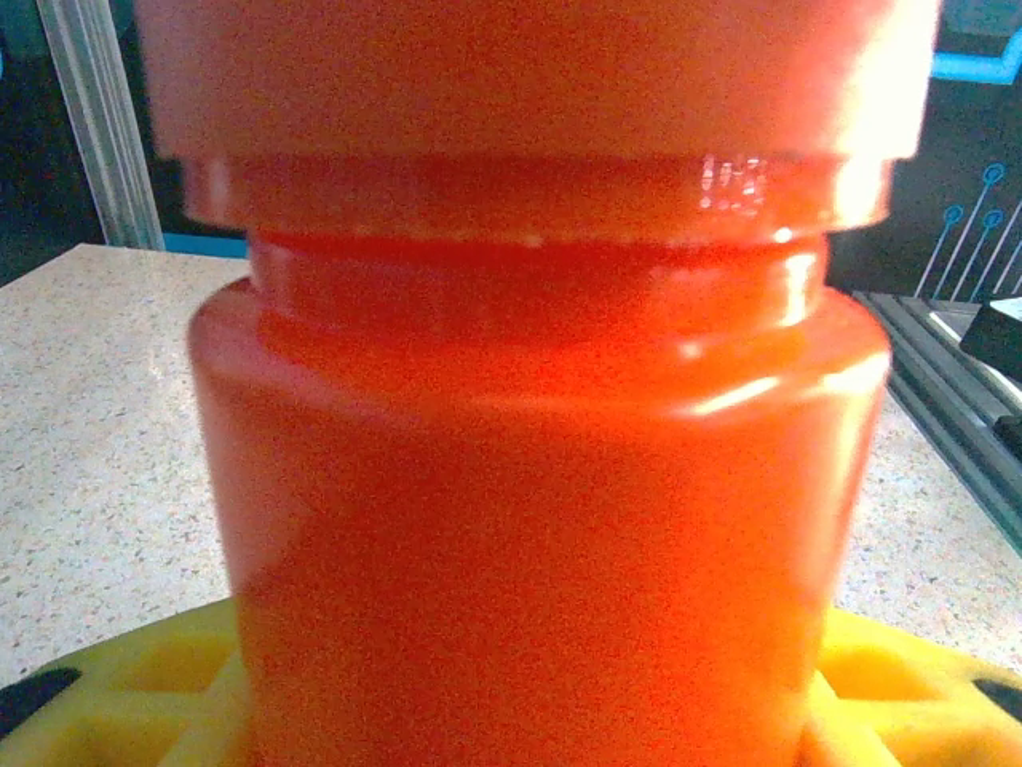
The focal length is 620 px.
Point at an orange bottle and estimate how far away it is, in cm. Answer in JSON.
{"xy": [537, 384], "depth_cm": 4.5}
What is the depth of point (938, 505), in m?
0.36
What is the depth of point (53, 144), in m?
0.54
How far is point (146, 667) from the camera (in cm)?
6.5
